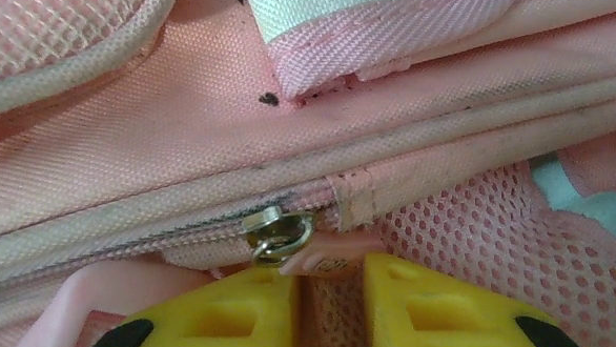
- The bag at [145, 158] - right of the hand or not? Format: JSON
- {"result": false}
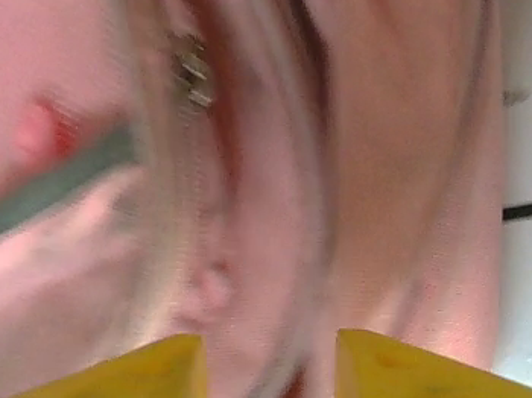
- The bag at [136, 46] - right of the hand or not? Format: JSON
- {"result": false}
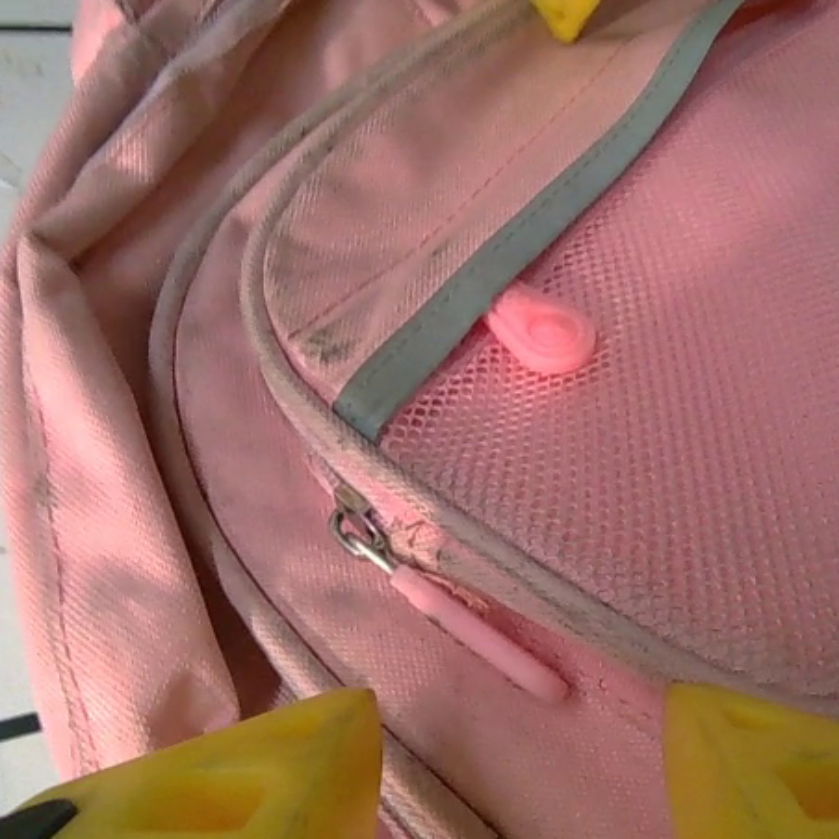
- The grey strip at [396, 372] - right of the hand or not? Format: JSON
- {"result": false}
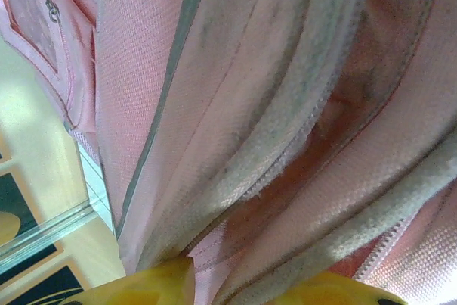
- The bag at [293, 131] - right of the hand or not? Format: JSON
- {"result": true}
